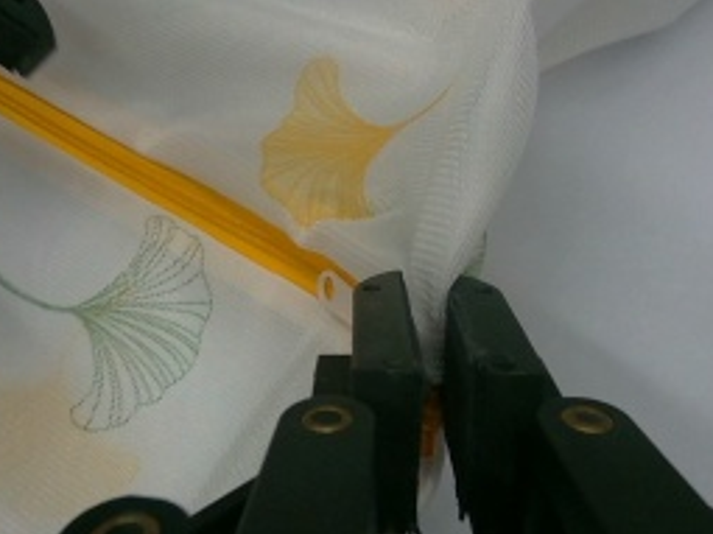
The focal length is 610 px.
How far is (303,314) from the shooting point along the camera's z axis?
5.77 inches

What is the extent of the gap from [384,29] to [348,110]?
2.6 centimetres

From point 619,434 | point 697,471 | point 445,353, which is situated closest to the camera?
point 619,434

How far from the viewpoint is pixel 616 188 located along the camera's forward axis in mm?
161

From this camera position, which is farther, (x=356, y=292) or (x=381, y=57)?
(x=381, y=57)

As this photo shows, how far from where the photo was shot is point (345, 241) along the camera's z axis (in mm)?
135

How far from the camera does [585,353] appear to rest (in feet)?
0.490

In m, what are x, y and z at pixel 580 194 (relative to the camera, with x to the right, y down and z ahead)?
(0.060, -0.019, 0.162)

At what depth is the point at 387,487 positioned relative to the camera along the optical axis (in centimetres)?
7.7

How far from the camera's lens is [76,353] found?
15.8cm

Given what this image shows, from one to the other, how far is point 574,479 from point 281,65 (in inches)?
5.42

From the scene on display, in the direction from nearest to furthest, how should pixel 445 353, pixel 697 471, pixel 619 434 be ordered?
1. pixel 619 434
2. pixel 445 353
3. pixel 697 471

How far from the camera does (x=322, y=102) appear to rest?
16.3 centimetres

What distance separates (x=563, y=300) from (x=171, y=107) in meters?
0.118

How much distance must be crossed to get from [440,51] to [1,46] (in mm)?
102

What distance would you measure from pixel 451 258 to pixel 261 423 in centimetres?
6.9

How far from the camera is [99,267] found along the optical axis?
0.163 m

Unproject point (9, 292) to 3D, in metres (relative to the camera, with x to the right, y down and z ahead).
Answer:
(-0.093, 0.007, 0.165)

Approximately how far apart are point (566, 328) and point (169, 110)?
0.400 feet

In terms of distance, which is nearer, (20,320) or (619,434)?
(619,434)

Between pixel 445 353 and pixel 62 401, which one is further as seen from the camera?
pixel 62 401

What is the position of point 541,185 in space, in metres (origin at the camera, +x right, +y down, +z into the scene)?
(0.050, -0.022, 0.163)

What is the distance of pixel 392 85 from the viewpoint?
0.158 m
